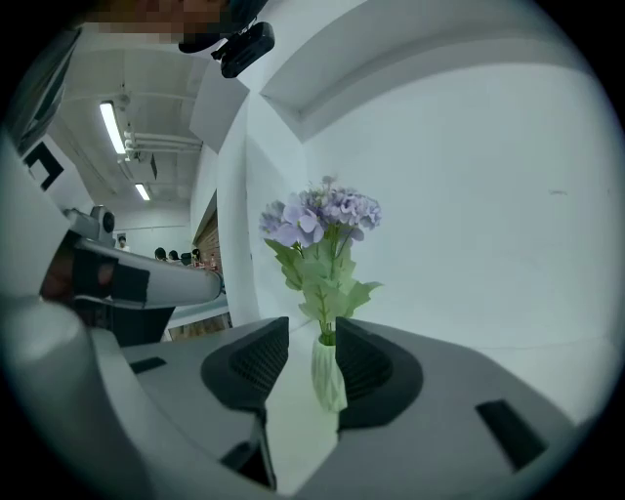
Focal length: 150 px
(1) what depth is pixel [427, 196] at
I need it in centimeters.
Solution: Around 24.2 cm
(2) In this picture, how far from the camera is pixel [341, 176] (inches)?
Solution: Around 14.6 in
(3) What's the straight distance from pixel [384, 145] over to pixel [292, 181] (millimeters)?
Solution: Around 269 mm
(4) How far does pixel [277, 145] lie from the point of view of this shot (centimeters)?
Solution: Around 39.2 cm
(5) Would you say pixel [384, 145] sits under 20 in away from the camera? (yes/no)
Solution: Yes
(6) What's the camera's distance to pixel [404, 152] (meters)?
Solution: Around 0.254 m
